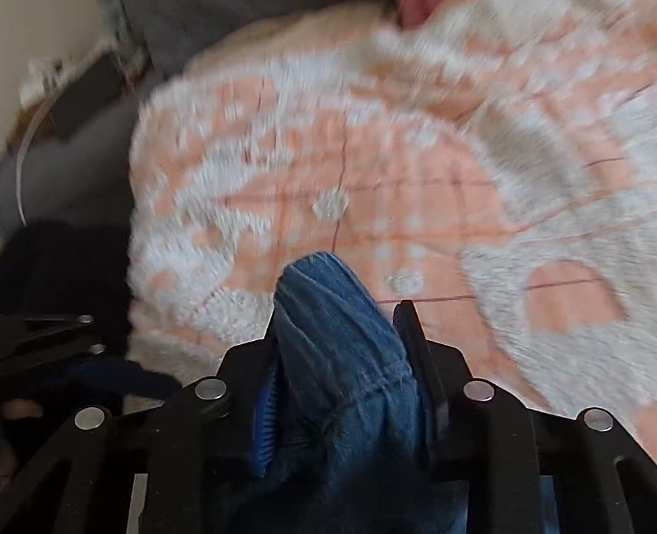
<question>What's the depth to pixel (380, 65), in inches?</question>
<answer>Approximately 13.0 in.</answer>
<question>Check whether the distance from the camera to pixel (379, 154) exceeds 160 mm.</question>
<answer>yes</answer>
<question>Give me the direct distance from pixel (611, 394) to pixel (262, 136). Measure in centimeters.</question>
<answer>It comes to 29.0 cm.</answer>
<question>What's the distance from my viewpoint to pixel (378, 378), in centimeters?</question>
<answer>I'd say 9.1 cm.</answer>
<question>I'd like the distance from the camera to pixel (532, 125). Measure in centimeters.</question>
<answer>Around 25.3 cm.</answer>
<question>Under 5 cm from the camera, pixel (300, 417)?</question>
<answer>no</answer>
